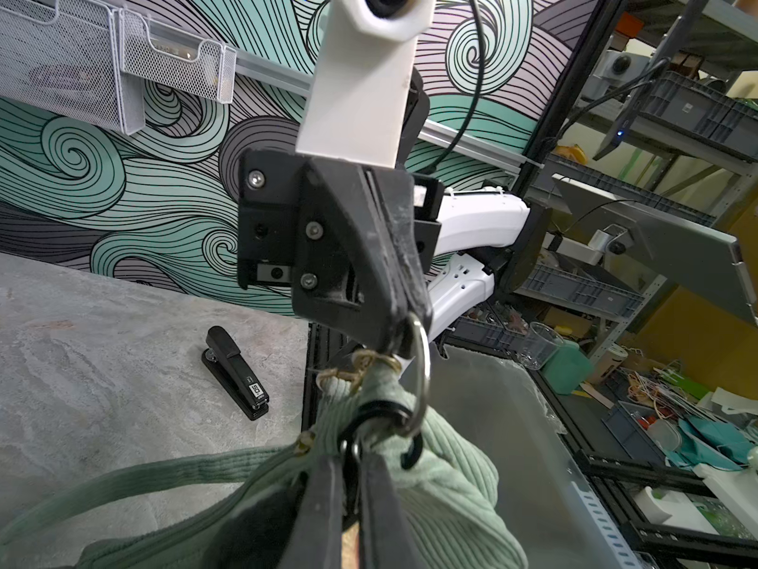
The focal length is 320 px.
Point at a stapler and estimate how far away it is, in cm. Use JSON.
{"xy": [235, 375], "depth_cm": 48.3}
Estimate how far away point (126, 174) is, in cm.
59.7
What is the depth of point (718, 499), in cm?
57.7
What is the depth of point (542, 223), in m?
0.427
